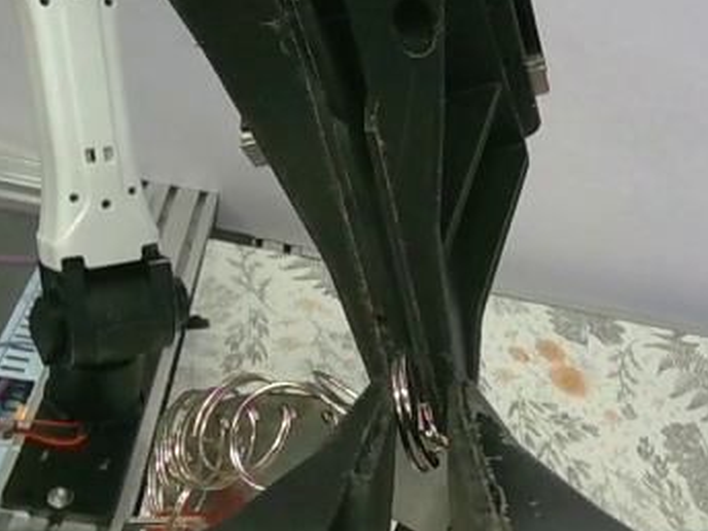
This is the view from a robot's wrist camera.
The spot at 416,29 has a depth from the camera of 6 inches.
Seen from the camera, the spot at 169,42 lies at a depth of 30 inches.
From the look of it, the spot at 490,178 is 8 inches from the camera.
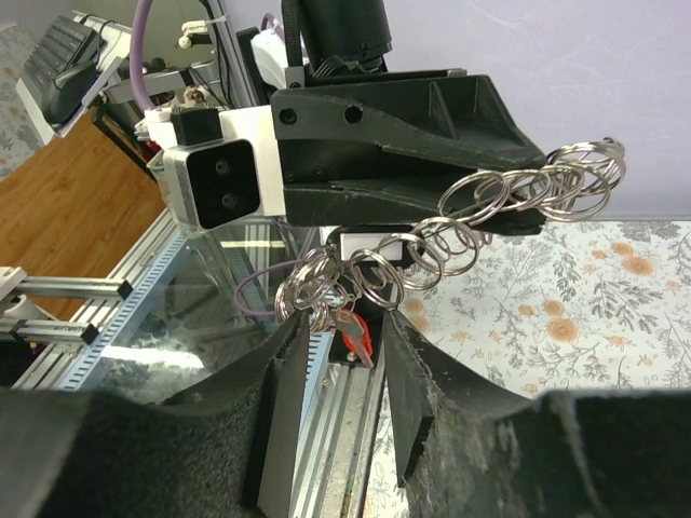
The spot at 572,60 has a depth from the camera of 25 inches.
Seen from the camera, the spot at 549,246 lies at a depth of 28 inches.
From the look of it, the spot at 96,353 is 28 inches from the camera.
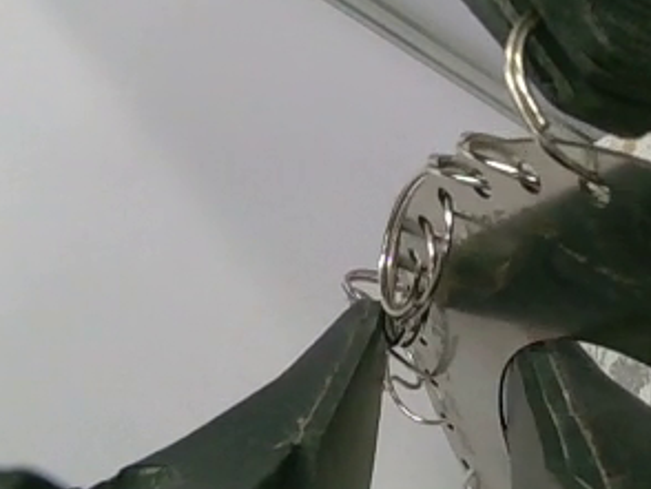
The spot at 563,32 has a depth from the camera of 3 inches.
Seen from the camera, the spot at 122,359 lies at a depth of 29 inches.
From the look of it, the spot at 494,357 is 5 inches from the camera.
